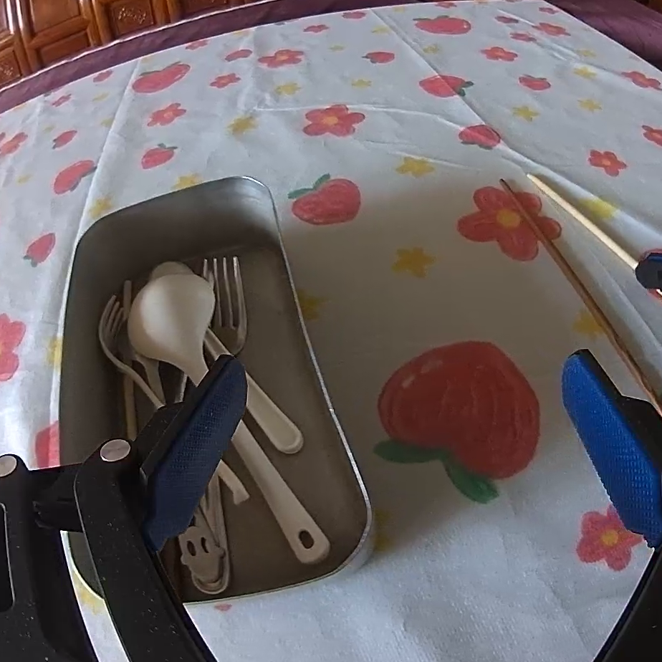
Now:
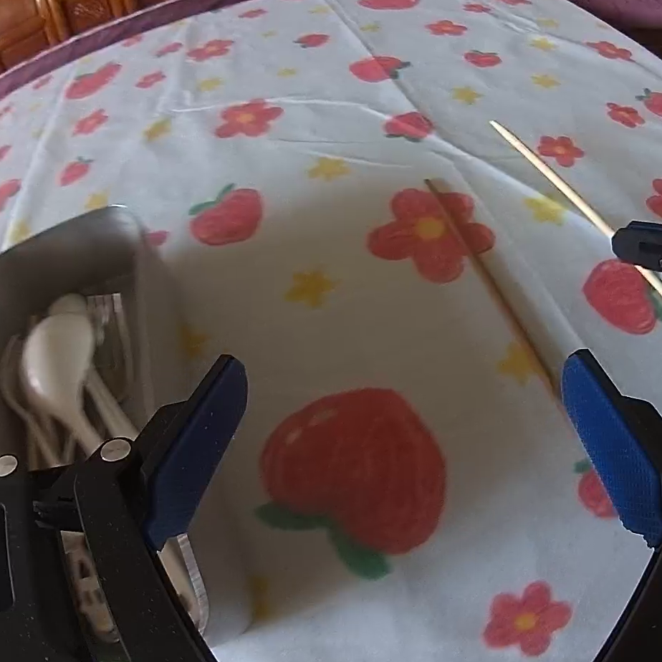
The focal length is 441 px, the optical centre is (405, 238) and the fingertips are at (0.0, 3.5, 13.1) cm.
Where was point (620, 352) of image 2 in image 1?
out of view
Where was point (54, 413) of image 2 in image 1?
[175, 362]
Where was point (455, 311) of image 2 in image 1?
[535, 283]
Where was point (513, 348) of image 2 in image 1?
[584, 313]
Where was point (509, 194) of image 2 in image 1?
[570, 195]
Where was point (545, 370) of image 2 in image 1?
[612, 330]
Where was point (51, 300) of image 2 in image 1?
[153, 265]
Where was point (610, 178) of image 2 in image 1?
[649, 187]
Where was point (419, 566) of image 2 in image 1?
[522, 489]
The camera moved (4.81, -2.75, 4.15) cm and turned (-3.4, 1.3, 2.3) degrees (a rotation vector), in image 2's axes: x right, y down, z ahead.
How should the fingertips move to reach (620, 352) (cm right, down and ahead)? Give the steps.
Match in image 1: out of view, so can't triangulate
Estimated depth ≈ 19.9 cm
Right of the camera ≈ 10.9 cm
Down from the camera ≈ 5.7 cm
From the fingertips = (right, down, depth) − fingertips = (10.9, 5.7, 19.9) − (0.0, 3.5, 13.1) = (10.9, 2.2, 6.8) cm
Between the fingers? no
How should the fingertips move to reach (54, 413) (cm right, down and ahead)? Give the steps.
Match in image 1: (175, 362)
Lens distortion: too large to triangulate
Estimated depth ≈ 14.2 cm
Right of the camera ≈ -16.1 cm
Down from the camera ≈ 8.0 cm
From the fingertips = (right, down, depth) − fingertips = (-16.1, 8.0, 14.2) − (0.0, 3.5, 13.1) = (-16.1, 4.5, 1.1) cm
Between the fingers? no
